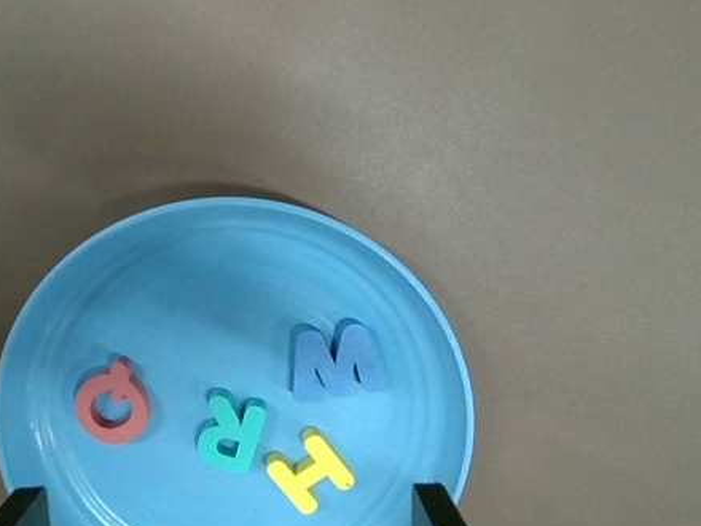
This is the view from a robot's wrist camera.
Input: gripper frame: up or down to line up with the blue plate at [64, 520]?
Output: down
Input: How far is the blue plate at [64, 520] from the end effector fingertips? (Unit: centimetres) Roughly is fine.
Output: 14 centimetres
